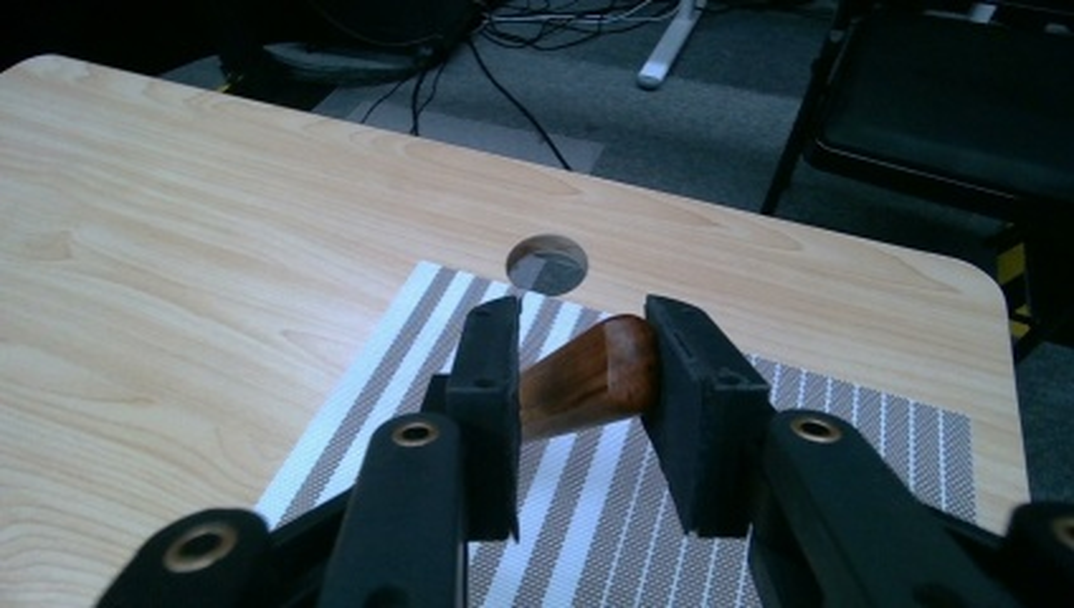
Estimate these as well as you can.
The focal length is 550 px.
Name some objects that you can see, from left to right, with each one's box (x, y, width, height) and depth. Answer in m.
striped placemat: [256, 263, 719, 342], 0.243 m
white metal table leg: [638, 0, 66, 89], 1.544 m
black chair: [760, 0, 314, 360], 0.791 m

